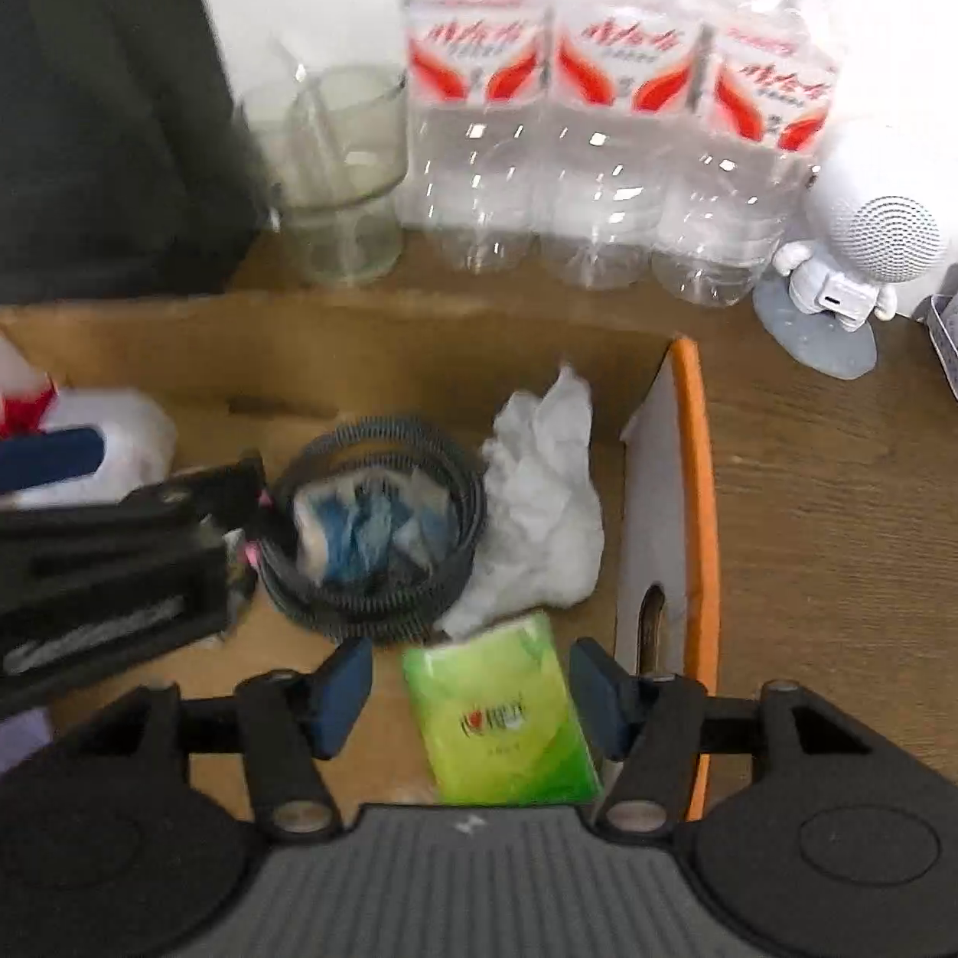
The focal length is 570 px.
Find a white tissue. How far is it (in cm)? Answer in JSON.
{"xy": [544, 538], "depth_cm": 19.1}
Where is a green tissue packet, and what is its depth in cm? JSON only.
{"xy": [493, 704], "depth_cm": 17.3}
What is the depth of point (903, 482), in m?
0.230
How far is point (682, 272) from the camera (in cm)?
27.3
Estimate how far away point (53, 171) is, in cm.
16.4
